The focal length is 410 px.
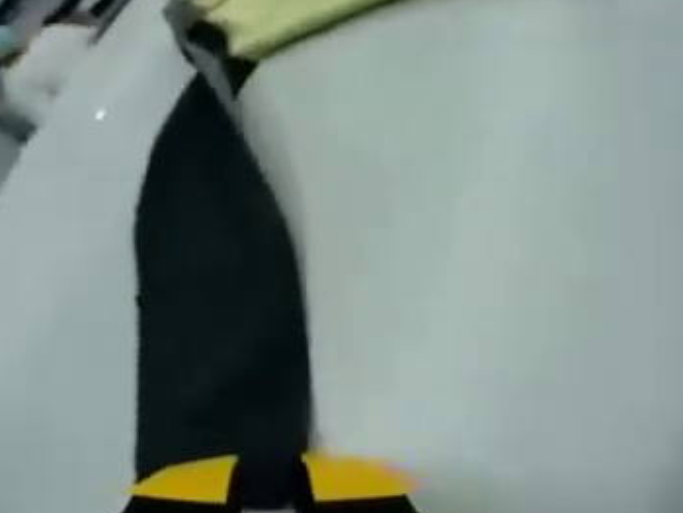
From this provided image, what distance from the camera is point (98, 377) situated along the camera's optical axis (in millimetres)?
207

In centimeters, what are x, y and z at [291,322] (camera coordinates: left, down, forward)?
(1.8, 2.5, 15.4)

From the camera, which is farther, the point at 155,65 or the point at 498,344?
the point at 155,65

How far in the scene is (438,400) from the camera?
0.118m

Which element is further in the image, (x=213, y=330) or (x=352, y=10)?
(x=352, y=10)

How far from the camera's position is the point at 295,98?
22.3 centimetres

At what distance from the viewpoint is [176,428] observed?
0.156 metres

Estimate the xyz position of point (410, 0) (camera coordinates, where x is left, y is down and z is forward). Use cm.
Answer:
(-4.9, -15.1, 21.3)

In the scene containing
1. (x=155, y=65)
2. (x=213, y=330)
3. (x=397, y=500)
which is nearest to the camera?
(x=397, y=500)

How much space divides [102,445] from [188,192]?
15.2 cm

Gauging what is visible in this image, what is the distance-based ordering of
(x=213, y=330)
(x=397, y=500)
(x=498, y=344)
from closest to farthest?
(x=397, y=500), (x=498, y=344), (x=213, y=330)

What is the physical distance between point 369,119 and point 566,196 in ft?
0.317

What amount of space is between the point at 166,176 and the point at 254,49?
0.108 m

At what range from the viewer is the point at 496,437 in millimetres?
104

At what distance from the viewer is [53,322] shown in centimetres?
27.0

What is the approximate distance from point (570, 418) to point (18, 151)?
9.401 feet

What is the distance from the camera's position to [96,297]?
24.6 centimetres

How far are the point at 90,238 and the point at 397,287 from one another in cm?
26.8

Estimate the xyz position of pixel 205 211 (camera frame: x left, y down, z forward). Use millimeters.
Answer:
(70, -24, 207)

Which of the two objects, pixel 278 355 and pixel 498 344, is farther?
pixel 278 355

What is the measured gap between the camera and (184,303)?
0.187 meters

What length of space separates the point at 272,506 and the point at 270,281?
88mm

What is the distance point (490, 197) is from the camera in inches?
5.46
